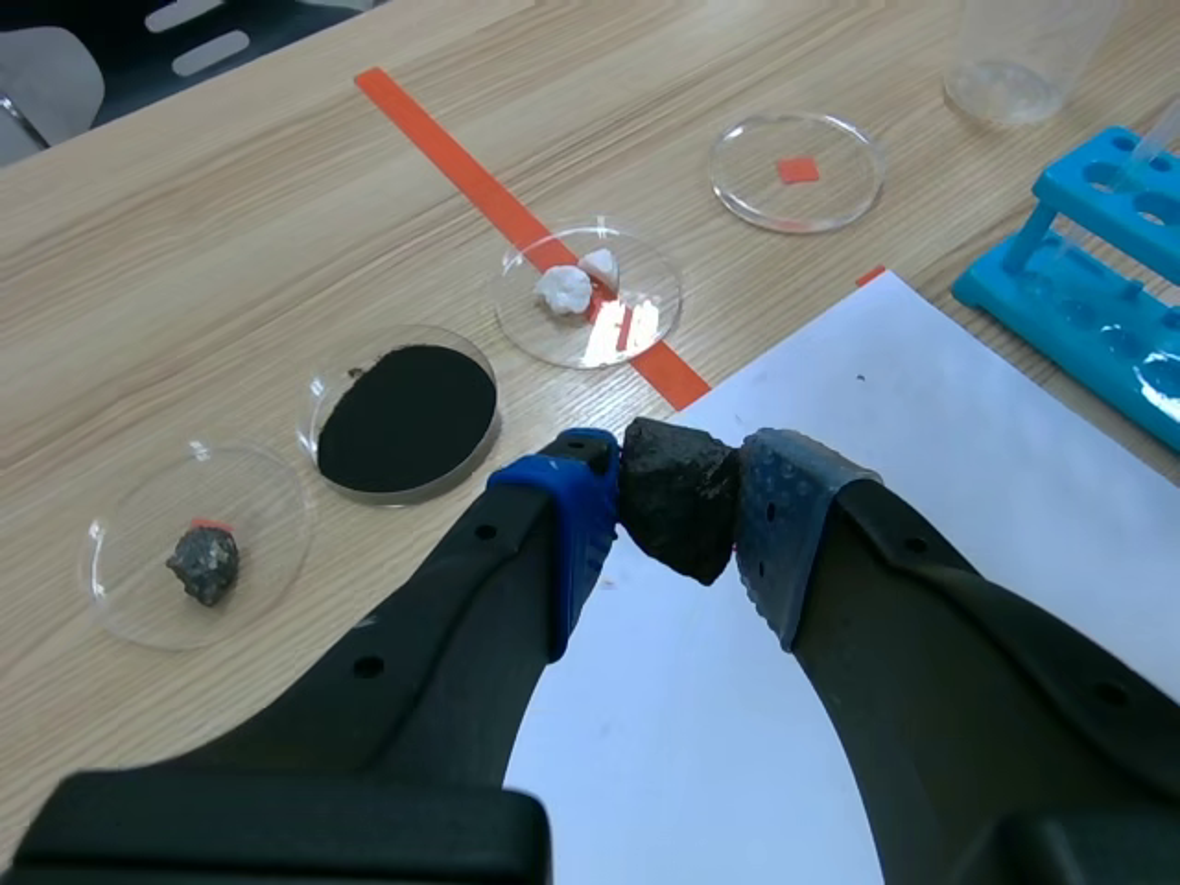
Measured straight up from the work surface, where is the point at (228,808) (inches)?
around 8.4 in
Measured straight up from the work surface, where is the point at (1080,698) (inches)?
around 7.7 in
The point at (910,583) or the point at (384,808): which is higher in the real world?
the point at (384,808)
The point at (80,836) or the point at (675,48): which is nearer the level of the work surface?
the point at (675,48)
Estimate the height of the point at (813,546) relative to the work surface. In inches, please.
around 6.2 in
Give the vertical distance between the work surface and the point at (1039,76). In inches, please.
around 1.1 in
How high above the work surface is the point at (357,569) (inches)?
around 0.0 in
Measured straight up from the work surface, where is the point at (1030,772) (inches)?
around 7.4 in
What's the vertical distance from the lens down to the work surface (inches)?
around 10.6 in
